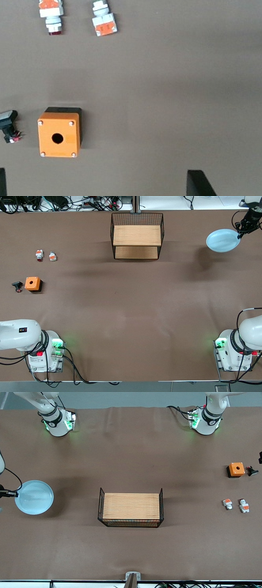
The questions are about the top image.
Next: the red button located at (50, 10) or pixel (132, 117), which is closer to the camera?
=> red button located at (50, 10)
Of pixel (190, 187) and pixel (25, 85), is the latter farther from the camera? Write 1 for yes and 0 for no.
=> 1
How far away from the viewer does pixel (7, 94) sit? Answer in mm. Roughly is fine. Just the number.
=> 611
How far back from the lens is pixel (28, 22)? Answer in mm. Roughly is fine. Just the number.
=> 563
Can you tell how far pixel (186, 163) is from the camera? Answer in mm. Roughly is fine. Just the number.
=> 655
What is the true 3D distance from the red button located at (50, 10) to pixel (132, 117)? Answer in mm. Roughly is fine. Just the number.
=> 261
